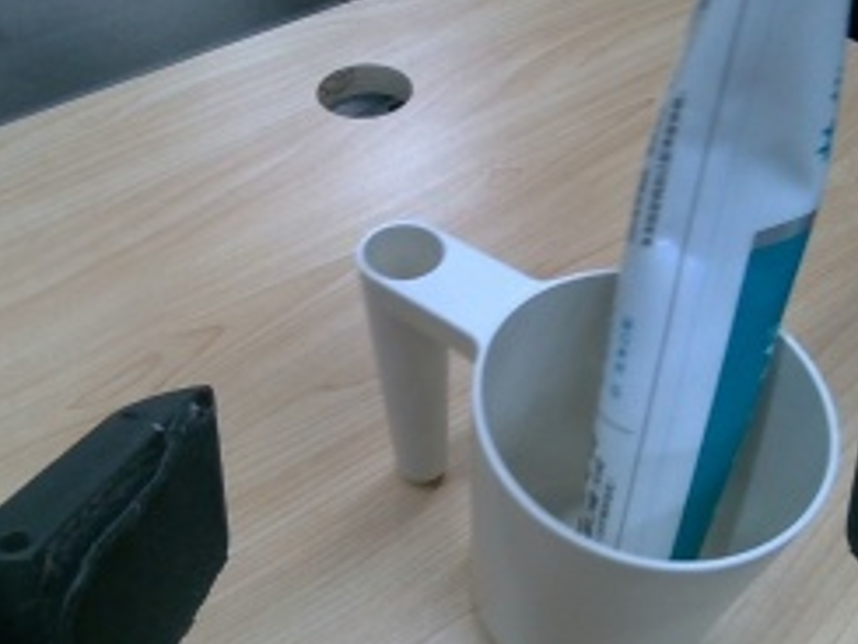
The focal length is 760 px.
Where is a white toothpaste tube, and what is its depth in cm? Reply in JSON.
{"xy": [744, 127], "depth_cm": 14.3}
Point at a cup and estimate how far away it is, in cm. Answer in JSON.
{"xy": [597, 614], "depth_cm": 15.9}
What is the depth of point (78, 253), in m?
0.321
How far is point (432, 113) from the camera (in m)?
0.383
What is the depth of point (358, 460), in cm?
25.9
